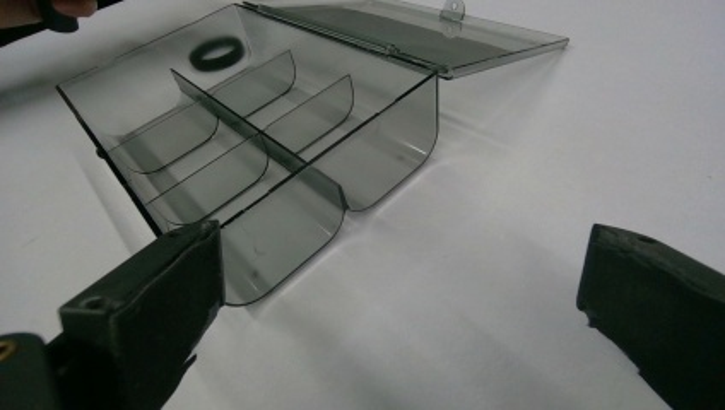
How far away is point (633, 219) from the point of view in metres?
0.14

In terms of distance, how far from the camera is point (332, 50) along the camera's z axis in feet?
0.65

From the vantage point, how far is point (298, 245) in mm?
148

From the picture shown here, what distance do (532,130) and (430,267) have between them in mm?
94

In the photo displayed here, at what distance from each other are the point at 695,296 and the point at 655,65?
0.655 feet

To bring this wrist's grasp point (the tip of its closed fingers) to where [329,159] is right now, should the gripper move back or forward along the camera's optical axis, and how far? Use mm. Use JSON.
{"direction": "forward", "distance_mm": 21}

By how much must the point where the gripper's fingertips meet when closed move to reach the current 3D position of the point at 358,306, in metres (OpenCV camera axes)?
(-0.010, 0.032, 0.027)

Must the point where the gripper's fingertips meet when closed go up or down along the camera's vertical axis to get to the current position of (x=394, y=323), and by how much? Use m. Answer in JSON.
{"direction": "down", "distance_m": 0.036}

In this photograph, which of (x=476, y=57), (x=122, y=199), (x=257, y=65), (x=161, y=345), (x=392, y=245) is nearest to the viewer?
(x=161, y=345)

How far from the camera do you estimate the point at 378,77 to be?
0.605ft

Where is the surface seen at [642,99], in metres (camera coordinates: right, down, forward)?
(0.142, -0.053, 0.187)

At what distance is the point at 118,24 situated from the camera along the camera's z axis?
0.41 meters

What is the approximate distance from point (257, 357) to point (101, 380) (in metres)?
0.09

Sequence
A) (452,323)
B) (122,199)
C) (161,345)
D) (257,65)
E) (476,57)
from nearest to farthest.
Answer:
(161,345) → (452,323) → (122,199) → (476,57) → (257,65)

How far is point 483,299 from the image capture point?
133 mm

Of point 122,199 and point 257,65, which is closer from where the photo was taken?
point 122,199

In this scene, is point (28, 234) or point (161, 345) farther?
point (28, 234)

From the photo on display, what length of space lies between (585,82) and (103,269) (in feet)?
0.87

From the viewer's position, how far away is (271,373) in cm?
12.9

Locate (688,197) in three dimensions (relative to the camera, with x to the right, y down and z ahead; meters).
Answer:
(0.129, -0.003, 0.145)

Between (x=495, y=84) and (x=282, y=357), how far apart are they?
18.4 centimetres

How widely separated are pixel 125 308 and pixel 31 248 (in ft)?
0.66

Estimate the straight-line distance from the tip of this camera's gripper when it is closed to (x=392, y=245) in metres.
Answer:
0.04

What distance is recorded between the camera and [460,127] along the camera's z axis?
0.20 metres

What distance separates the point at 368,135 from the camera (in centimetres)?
14.2

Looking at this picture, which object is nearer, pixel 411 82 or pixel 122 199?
pixel 411 82

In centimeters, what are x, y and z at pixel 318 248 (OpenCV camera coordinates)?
(-1.8, 1.9, 15.9)
